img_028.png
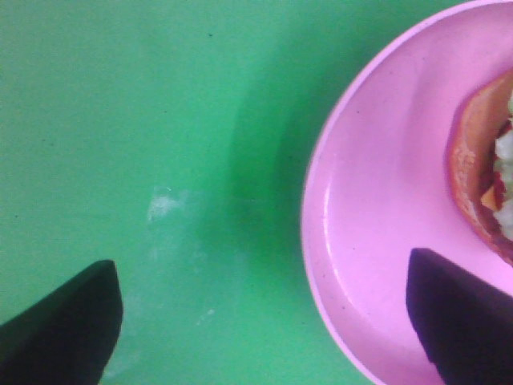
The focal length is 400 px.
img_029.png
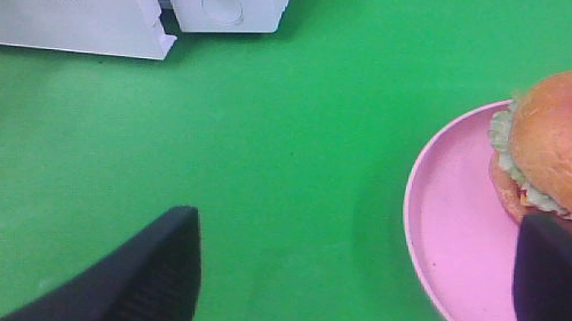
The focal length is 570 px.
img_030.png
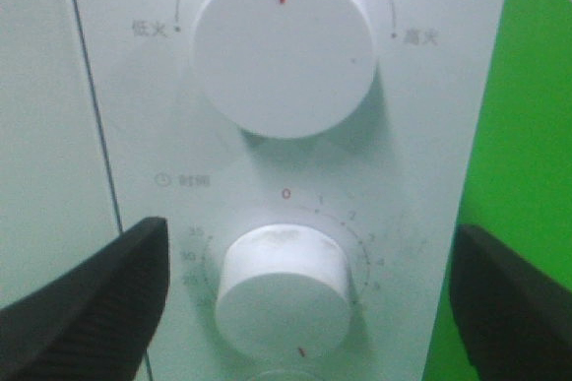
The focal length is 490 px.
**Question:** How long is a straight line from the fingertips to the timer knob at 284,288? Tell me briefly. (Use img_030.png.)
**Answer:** About 1.3 cm.

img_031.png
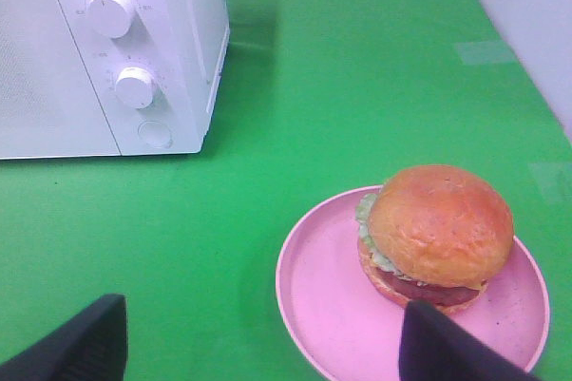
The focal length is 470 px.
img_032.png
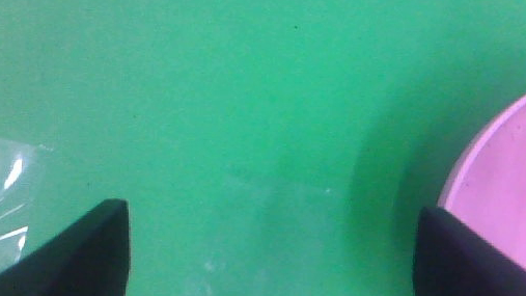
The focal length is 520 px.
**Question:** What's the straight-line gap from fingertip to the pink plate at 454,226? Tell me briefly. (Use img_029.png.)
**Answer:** Approximately 28.8 cm.

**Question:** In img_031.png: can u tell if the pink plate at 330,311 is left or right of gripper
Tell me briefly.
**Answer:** Right, I think.

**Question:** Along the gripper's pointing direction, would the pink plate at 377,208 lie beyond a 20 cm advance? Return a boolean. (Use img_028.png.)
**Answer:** false

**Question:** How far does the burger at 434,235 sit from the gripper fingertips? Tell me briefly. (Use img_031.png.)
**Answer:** approx 22.7 cm

